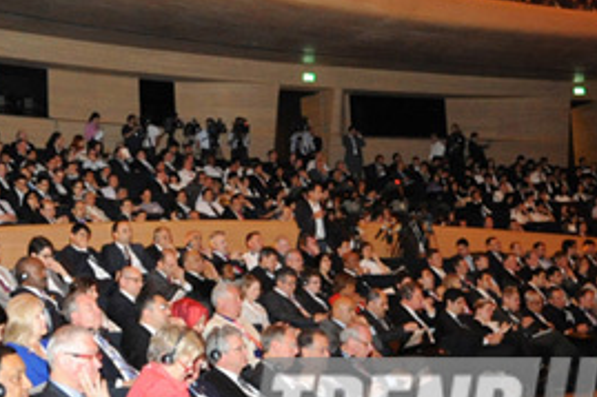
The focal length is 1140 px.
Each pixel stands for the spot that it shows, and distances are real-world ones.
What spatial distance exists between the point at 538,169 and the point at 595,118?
3092 mm

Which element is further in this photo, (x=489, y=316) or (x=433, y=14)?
(x=433, y=14)

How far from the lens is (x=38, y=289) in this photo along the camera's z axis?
5537mm

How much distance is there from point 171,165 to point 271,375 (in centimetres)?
718

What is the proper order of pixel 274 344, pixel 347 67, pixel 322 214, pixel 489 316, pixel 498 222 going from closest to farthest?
pixel 274 344
pixel 489 316
pixel 322 214
pixel 498 222
pixel 347 67

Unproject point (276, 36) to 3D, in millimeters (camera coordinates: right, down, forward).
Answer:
(-273, -1940, 13746)

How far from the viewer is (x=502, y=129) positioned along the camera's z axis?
17.4 meters

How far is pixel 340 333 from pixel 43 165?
4.87m

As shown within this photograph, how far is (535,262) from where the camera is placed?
10599 millimetres

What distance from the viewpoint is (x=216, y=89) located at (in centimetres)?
1474

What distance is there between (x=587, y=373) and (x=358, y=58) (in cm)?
882

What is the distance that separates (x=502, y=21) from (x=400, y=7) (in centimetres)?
157

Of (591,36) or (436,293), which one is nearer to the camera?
(436,293)

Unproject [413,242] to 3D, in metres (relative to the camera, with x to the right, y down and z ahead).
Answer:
(1.03, 0.40, 10.54)

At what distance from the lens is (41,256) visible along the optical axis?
6.15m

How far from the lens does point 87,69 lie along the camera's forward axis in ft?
44.9

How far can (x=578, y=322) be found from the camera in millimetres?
9133

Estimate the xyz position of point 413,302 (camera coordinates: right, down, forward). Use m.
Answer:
(0.77, 0.70, 7.86)

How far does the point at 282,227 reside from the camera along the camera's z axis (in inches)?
427

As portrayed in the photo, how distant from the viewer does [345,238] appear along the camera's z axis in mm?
10665

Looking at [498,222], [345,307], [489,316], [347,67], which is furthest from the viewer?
[347,67]

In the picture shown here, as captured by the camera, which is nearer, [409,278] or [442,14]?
[409,278]

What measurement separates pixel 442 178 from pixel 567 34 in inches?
104
